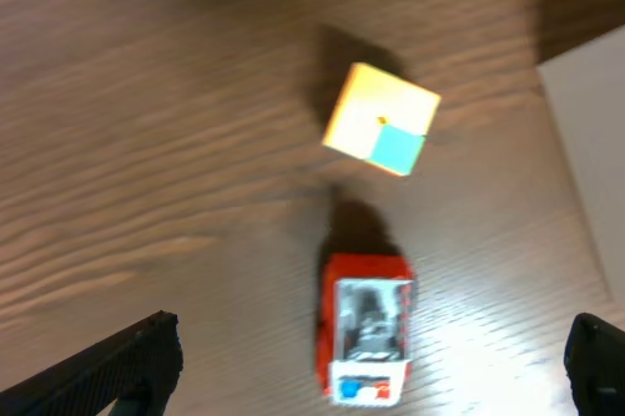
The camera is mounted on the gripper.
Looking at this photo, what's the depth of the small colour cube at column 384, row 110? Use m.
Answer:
Approximately 0.224 m.
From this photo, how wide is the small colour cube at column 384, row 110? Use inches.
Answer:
Approximately 2.0 in.
